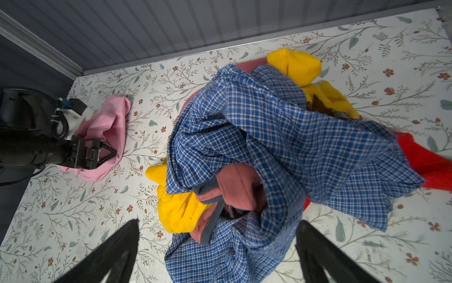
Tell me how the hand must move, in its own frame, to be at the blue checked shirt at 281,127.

Right: 59 millimeters, up: 31 millimeters, forward: 68 millimeters

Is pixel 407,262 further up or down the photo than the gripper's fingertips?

Down

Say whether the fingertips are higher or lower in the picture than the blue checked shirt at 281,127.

Lower

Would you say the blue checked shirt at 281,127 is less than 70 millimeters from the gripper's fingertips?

No

